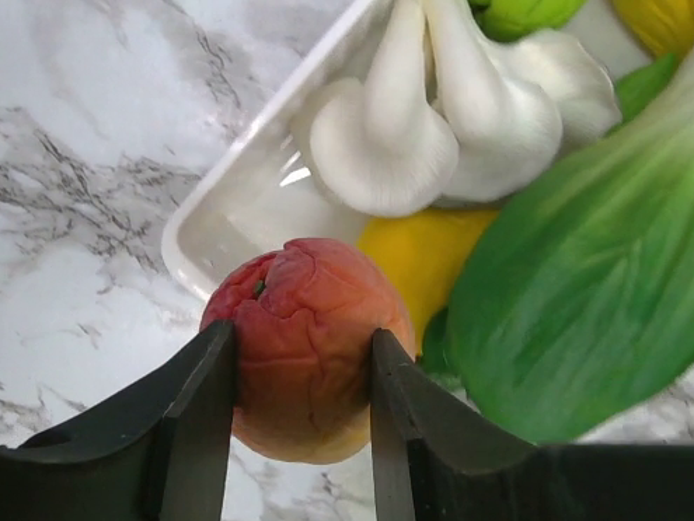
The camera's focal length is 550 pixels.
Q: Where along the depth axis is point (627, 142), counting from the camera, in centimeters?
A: Point (627, 142) sits about 22 cm away.
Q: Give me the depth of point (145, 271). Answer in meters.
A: Close to 0.31 m.
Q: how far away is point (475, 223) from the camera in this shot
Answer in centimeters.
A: Close to 26 cm.
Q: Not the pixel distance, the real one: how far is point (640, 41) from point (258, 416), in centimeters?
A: The distance is about 29 cm.
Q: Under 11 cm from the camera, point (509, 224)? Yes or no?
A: No.
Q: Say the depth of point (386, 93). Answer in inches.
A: Its depth is about 9 in.
